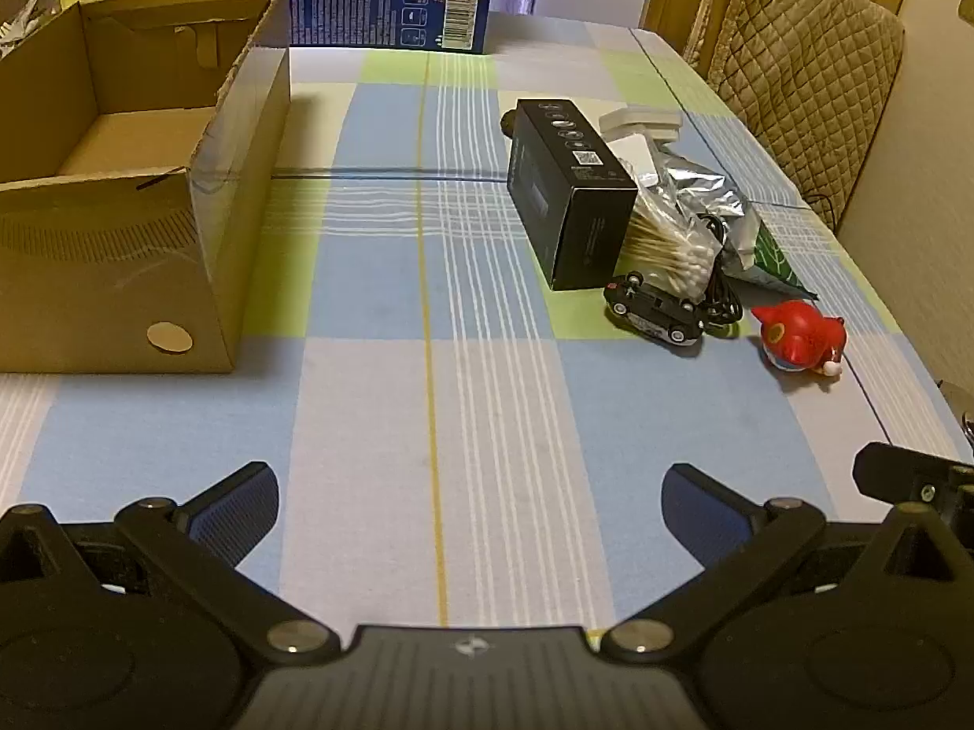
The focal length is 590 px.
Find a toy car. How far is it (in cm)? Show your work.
Location: (659, 315)
Endpoints: (606, 285), (700, 334)
Size in the image = sqrt((700 - 606)**2 + (334 - 285)**2) = 106 px
True size ~ 6.7 cm
Distance from the camera = focal length * true size / size in the image = 590 * 6.7 / 106 = 37.3 cm
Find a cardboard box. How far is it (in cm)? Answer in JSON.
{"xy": [74, 219], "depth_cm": 21.2}
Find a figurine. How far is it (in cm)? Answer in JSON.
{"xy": [799, 340], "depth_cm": 32.2}
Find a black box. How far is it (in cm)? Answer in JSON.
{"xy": [572, 194], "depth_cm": 32.9}
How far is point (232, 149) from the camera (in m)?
0.290
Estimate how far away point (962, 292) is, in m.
0.708
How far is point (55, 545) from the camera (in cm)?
6.8
